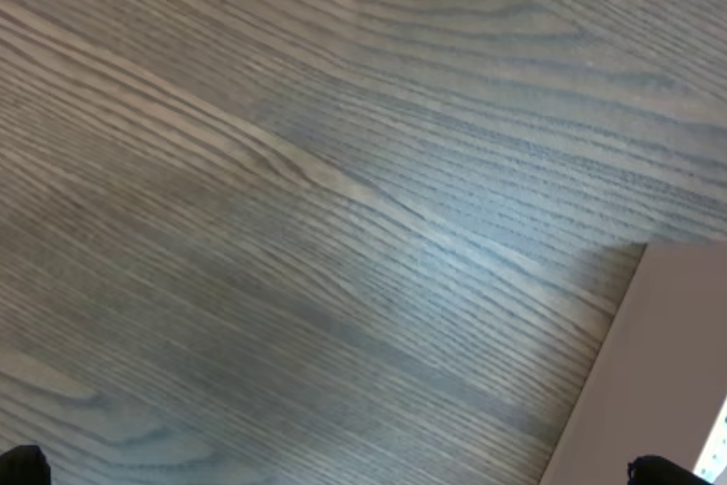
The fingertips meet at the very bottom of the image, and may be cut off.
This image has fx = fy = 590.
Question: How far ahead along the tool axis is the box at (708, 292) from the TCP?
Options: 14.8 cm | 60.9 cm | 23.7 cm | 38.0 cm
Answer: 14.8 cm

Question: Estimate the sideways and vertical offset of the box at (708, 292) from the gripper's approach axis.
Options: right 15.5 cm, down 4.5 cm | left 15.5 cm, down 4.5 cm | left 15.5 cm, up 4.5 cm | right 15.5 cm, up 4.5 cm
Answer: right 15.5 cm, down 4.5 cm

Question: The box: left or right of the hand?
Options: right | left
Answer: right

